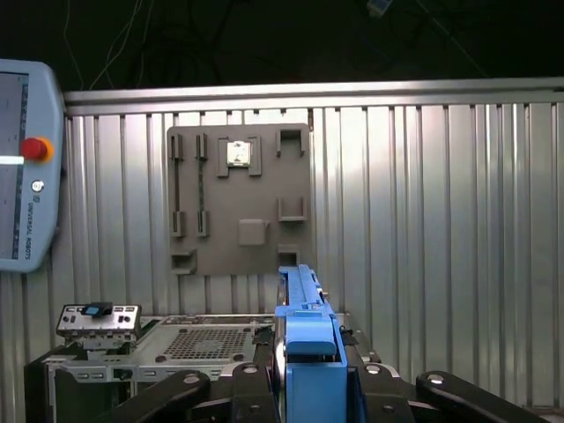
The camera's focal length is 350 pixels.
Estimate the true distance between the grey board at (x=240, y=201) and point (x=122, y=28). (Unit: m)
Around 1.233 m, point to point.
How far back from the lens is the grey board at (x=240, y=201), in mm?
Approximately 506 mm.
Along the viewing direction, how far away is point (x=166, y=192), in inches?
Looks like 20.3 in.
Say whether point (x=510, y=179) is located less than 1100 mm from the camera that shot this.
Yes
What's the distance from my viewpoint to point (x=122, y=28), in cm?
It's about 134.4 cm away.
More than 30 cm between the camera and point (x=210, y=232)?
Yes
